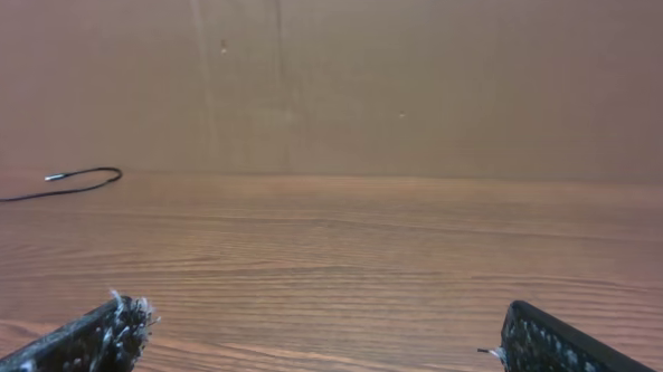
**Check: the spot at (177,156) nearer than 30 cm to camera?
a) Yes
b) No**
b)

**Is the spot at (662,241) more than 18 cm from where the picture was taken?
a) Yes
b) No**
a)

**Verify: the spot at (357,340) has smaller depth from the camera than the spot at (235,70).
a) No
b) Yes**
b)

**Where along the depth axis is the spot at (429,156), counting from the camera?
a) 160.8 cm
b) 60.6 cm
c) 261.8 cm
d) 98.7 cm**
b)

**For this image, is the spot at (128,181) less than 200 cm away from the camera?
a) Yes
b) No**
a)

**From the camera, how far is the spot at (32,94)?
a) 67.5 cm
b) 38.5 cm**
a)

